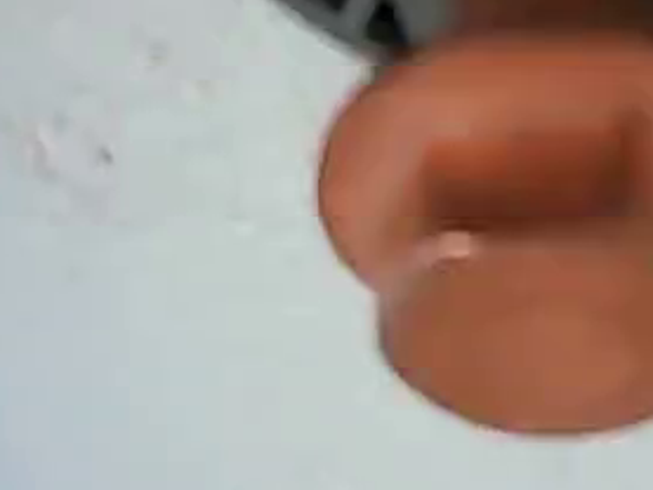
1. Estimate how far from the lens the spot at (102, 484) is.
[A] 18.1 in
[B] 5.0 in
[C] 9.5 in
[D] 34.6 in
C
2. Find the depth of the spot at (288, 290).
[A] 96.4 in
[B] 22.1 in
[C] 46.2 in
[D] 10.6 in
D
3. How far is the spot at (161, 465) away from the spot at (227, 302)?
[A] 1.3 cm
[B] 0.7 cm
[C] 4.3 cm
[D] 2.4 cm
C
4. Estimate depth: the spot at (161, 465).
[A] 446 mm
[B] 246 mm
B
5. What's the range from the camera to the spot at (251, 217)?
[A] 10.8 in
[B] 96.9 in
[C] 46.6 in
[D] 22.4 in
A
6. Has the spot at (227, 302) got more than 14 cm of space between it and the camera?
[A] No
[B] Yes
B
